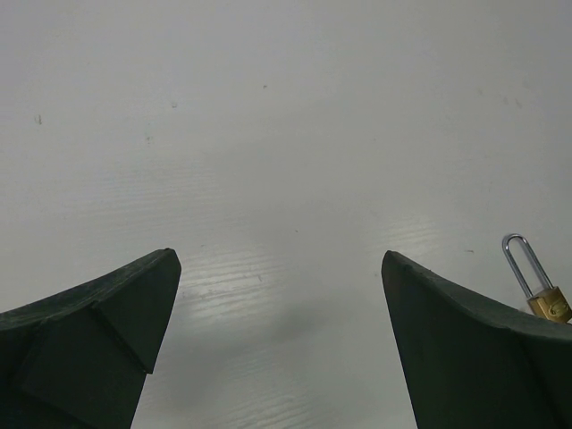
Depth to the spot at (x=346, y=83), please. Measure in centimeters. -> 31.7 centimeters
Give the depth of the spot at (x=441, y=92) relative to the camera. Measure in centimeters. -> 34.0 centimeters
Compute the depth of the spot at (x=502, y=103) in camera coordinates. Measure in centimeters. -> 35.4 centimeters
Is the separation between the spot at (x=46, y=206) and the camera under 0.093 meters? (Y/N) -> N
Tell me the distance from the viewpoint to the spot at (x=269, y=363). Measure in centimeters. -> 23.4 centimeters
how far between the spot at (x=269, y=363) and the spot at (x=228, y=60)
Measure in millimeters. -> 243 millimeters
